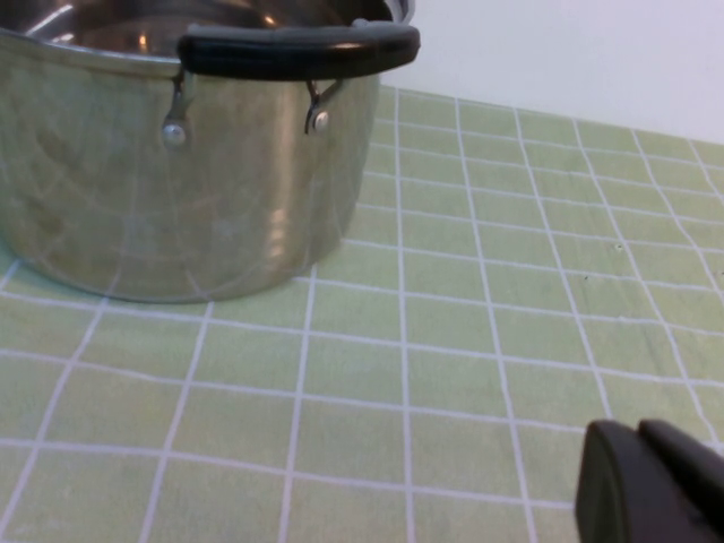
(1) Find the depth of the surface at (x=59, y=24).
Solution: Around 15.8 inches.
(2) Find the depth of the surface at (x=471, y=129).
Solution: Around 21.1 inches.
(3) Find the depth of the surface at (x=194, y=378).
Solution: Around 11.9 inches.
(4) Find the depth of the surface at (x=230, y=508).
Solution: Around 10.2 inches.
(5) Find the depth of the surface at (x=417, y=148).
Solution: Around 19.7 inches.
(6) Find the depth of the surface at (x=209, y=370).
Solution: Around 12.1 inches.
